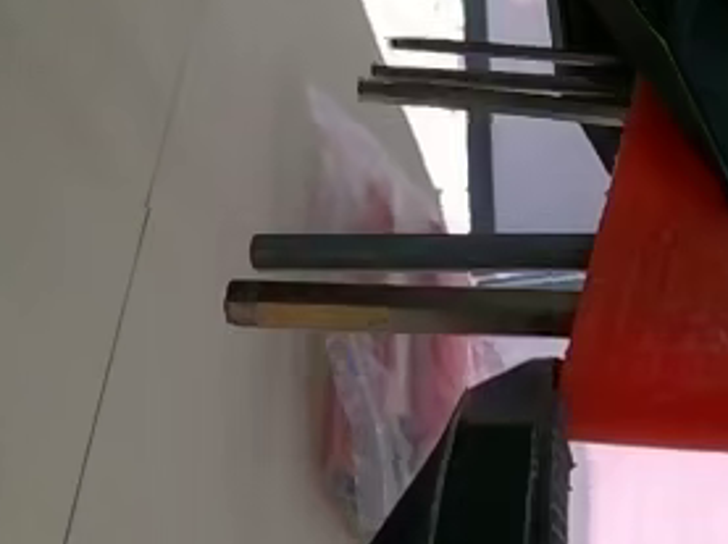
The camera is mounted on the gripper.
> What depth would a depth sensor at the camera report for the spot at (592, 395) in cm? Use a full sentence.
By my estimate, the spot at (592, 395) is 9.3cm from the camera.
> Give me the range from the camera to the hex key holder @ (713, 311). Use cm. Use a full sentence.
Seen from the camera, the hex key holder @ (713, 311) lies at a depth of 9.4cm.
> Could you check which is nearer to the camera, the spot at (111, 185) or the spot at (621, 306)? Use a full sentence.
Comparing how far the spot at (111, 185) and the spot at (621, 306) are from the camera, the nearer is the spot at (621, 306).
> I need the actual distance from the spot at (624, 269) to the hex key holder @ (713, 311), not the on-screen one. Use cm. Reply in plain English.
Straight-line distance, the spot at (624, 269) to the hex key holder @ (713, 311): 1.0cm.
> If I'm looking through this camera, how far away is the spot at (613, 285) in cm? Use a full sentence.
The range from the camera to the spot at (613, 285) is 9.9cm.
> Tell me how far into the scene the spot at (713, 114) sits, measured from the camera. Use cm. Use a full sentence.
The distance from the camera to the spot at (713, 114) is 10.2cm.
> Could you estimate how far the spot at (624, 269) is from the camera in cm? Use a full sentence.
The photo places the spot at (624, 269) at a depth of 9.9cm.
